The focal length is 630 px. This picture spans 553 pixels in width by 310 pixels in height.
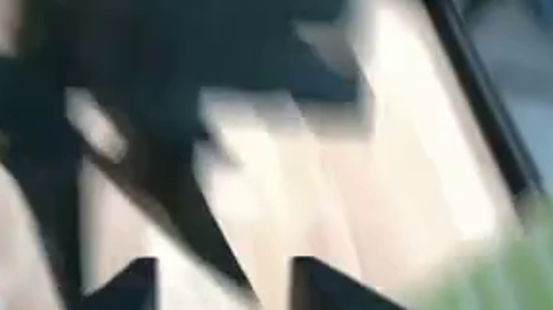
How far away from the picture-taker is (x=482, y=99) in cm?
59.9

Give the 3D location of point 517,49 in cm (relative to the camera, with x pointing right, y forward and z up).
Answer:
(92.8, 268.5, 41.6)

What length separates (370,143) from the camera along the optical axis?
0.496 metres

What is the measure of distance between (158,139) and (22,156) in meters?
0.038

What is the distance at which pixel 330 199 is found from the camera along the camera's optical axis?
43.7 centimetres

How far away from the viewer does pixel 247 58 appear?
18.2 centimetres

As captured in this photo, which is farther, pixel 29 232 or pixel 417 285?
pixel 417 285

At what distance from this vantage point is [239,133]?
0.436m

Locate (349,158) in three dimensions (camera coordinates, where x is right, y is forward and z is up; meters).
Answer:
(0.051, 0.472, -0.003)

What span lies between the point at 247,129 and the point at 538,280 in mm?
247

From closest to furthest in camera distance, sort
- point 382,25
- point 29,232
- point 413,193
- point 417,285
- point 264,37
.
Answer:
point 264,37
point 29,232
point 417,285
point 413,193
point 382,25

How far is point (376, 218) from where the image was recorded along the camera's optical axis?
445mm

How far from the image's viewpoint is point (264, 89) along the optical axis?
0.187 m

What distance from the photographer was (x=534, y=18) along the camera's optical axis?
2956mm

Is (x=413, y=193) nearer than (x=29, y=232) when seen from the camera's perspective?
No

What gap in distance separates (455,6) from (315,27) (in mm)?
518

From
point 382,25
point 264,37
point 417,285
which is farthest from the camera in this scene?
point 382,25

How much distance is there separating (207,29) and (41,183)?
63 mm

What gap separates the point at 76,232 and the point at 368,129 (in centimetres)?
36.1

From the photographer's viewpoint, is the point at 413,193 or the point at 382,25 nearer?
the point at 413,193

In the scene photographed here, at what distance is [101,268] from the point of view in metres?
0.320

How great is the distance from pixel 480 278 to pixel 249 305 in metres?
0.140

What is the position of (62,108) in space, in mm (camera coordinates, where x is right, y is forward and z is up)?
(-59, 166, 13)
